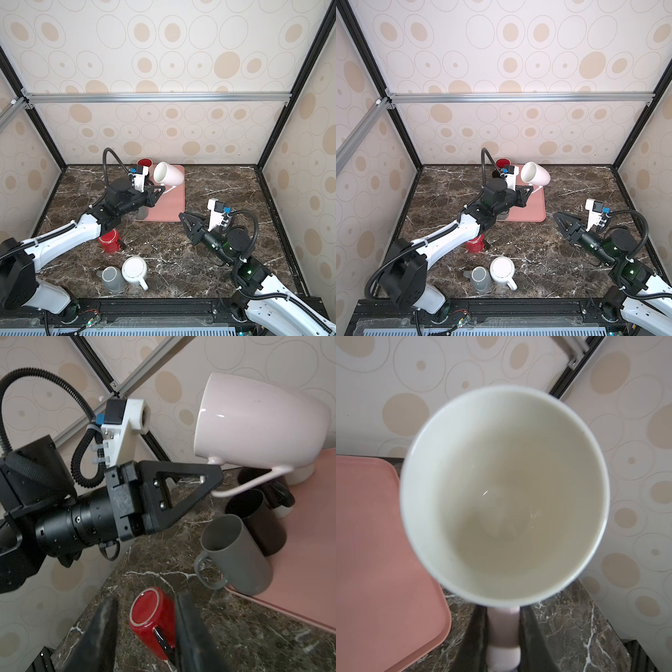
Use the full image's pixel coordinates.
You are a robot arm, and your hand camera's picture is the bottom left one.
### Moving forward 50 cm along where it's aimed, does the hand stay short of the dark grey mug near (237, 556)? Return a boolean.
False

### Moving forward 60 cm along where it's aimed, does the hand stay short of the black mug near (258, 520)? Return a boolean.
False

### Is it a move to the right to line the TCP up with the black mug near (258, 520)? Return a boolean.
True

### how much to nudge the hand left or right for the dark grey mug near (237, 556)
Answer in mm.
right by 148

